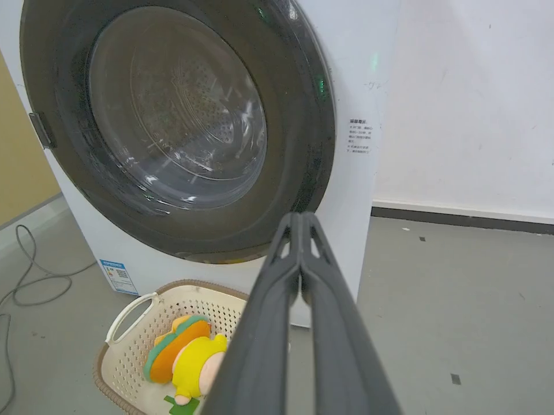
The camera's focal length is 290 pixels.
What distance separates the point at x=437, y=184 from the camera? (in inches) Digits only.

34.3

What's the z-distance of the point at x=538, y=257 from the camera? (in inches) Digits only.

30.9

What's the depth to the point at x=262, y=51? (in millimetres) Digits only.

322

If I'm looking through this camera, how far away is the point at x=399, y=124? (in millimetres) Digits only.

807

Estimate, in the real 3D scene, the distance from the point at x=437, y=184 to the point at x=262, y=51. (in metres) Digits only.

0.773

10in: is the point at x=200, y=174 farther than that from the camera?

yes

